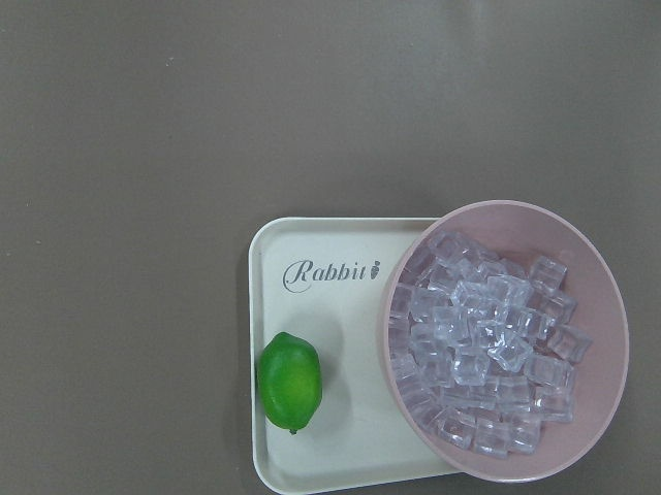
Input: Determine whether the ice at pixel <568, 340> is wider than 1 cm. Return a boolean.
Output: true
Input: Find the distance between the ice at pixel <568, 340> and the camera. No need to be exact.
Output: 40 cm
